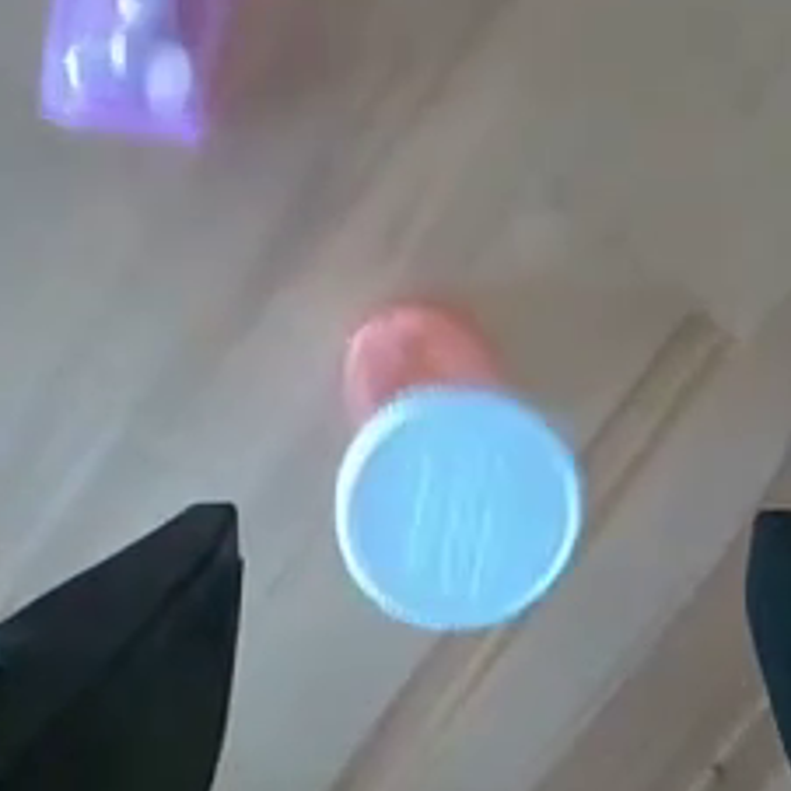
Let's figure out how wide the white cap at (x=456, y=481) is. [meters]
0.025m
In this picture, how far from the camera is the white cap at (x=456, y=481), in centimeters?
11.4cm
